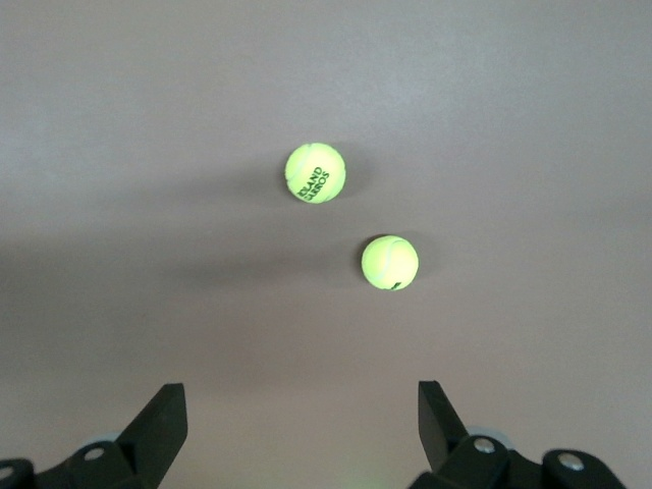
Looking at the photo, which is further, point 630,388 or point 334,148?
point 630,388

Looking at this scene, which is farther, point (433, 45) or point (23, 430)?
point (23, 430)

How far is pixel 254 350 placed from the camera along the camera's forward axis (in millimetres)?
557

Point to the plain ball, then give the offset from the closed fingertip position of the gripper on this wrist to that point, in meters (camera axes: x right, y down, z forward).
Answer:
[389, 261], offset (0.082, -0.042, 0.298)

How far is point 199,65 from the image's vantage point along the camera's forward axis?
0.452 m

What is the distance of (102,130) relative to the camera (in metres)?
0.471

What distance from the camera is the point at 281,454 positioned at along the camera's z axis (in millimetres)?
610

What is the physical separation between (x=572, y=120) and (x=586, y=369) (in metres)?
0.355

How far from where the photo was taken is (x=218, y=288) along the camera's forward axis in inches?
20.85

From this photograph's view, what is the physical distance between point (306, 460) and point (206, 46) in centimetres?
59.8

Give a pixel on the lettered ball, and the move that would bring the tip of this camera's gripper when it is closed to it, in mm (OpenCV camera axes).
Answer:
(315,172), offset (-3, -139, 264)

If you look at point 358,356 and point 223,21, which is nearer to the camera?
point 223,21

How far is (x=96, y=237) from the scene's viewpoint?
0.507m

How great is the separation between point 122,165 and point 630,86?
0.614 m

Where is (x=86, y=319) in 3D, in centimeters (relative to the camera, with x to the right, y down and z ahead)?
(-33.5, 10.1, 54.0)

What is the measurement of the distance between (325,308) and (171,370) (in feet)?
0.794

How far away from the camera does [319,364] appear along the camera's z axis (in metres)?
0.564

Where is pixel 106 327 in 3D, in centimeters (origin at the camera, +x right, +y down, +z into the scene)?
(-30.8, 11.3, 54.4)

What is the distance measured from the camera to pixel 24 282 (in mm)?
524
